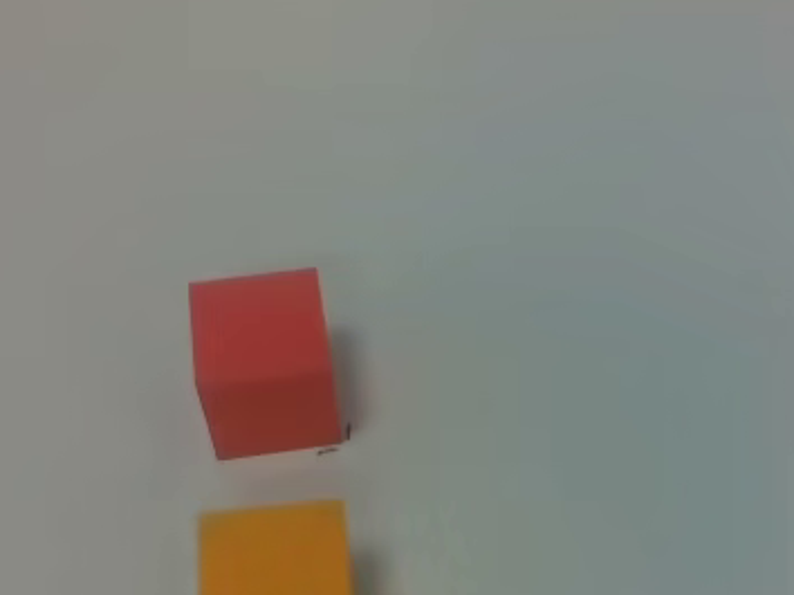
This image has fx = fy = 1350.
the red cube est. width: 3.9 centimetres
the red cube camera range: 40.3 centimetres
